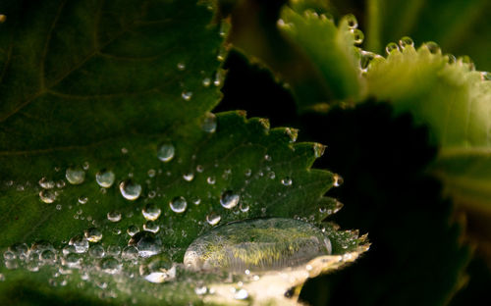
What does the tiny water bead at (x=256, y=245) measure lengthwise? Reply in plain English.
The true length of the tiny water bead at (x=256, y=245), not its pixel size, is 0.013 m.

